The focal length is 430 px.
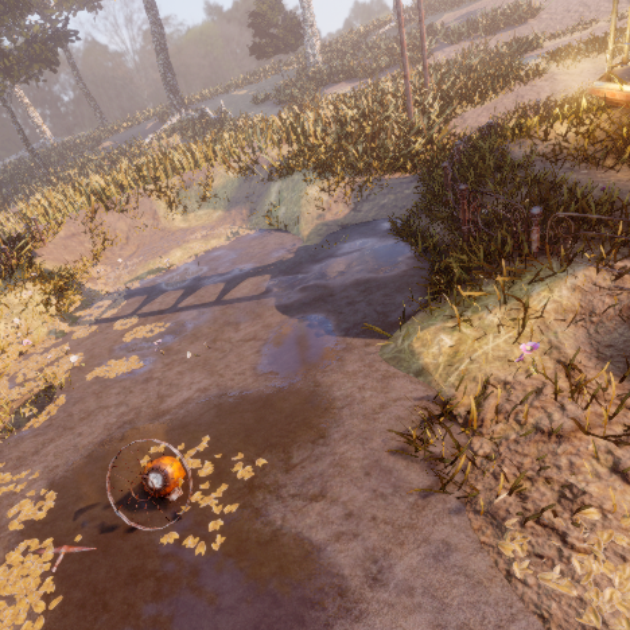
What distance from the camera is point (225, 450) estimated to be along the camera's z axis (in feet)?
17.5

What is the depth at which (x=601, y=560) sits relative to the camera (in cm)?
316

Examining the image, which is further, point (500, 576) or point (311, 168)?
point (311, 168)

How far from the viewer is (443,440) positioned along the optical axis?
471 cm

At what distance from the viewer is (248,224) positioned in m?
15.3

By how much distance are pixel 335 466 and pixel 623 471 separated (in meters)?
2.57

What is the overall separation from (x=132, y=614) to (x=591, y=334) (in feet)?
19.2

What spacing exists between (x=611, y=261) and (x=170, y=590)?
627 centimetres

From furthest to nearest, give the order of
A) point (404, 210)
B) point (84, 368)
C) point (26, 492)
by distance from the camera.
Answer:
point (404, 210) → point (84, 368) → point (26, 492)

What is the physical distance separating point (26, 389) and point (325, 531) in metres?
7.46

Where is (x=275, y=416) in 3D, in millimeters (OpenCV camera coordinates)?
(-552, 1401, 5734)

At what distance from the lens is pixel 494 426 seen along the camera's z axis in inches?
181

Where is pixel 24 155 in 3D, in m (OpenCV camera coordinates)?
(-34.11, -18.53, 50.03)

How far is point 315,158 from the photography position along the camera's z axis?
14.9 metres

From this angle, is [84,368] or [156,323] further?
[156,323]

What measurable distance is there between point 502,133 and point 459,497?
9.62 metres

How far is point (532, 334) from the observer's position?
5240 mm

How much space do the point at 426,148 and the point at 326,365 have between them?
32.7ft

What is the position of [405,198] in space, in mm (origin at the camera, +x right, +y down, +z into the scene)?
(2402, -3077, 12346)

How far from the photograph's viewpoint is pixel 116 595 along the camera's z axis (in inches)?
150

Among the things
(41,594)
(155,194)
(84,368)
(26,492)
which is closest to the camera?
(41,594)

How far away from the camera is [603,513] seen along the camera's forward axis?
11.4 feet

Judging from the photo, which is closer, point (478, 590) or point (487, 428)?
point (478, 590)
